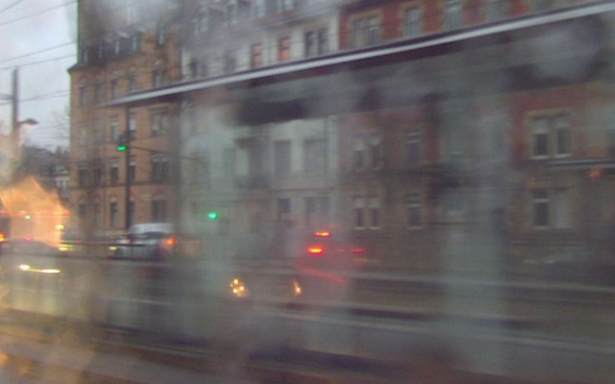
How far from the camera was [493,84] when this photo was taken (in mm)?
6783

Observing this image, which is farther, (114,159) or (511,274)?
(114,159)

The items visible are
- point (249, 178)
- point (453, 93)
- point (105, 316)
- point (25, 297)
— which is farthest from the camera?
point (249, 178)

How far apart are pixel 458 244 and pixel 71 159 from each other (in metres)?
38.8

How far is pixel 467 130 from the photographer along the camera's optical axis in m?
41.8

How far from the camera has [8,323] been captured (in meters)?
9.19

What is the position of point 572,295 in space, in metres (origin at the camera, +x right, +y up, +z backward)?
(4.91, -1.87, -14.26)

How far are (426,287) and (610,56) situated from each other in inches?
419

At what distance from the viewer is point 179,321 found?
28.5ft

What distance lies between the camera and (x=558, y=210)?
38452 mm

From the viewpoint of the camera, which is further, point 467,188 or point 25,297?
point 467,188

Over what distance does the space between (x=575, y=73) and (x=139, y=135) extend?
56.9 meters

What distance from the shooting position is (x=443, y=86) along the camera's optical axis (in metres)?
7.18

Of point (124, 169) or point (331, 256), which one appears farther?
point (124, 169)

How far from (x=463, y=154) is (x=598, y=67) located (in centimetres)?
3623

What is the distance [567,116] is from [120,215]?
122 ft

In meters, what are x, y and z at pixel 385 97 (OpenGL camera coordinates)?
(0.78, 0.90, -7.63)

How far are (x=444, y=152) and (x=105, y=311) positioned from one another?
119 feet

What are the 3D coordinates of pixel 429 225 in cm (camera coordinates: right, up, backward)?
(685, -182, -4321)

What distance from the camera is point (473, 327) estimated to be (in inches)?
450

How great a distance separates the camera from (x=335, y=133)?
243 inches

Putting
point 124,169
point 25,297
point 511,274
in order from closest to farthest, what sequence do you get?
point 25,297
point 511,274
point 124,169

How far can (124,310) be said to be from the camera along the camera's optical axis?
815cm
